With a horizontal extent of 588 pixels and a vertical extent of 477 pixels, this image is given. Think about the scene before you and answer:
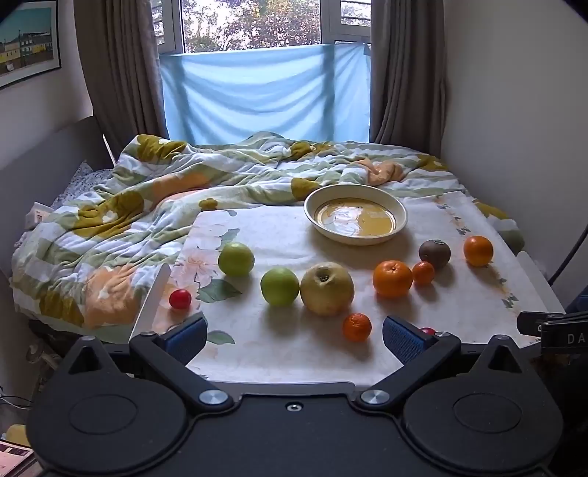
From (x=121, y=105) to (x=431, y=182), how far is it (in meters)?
1.68

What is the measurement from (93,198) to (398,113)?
5.314 ft

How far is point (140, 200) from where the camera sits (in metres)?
0.94

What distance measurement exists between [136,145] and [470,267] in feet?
4.37

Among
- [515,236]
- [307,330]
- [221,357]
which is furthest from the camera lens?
[515,236]

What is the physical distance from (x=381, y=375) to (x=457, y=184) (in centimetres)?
101.4

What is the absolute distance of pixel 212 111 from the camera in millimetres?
1479

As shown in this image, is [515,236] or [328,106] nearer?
[515,236]

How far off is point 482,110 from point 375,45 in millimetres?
671

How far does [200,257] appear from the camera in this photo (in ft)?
1.49

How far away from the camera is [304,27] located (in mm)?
1189

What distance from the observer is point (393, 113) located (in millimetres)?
1356

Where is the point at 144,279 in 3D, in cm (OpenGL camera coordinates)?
(-41.0, -6.4, -67.1)

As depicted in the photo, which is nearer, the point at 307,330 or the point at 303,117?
the point at 307,330

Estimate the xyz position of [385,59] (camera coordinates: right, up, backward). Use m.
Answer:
(0.500, 1.078, -1.155)

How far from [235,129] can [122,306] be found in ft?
4.34

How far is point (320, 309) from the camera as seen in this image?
33.8cm

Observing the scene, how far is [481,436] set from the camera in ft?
0.13

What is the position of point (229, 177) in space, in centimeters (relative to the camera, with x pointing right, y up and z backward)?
(-26.2, 31.7, -105.2)

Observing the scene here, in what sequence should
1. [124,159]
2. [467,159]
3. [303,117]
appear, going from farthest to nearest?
1. [303,117]
2. [467,159]
3. [124,159]

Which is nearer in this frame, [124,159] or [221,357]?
[221,357]

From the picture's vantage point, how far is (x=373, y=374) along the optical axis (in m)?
0.29

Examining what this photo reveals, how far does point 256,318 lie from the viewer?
1.173 feet
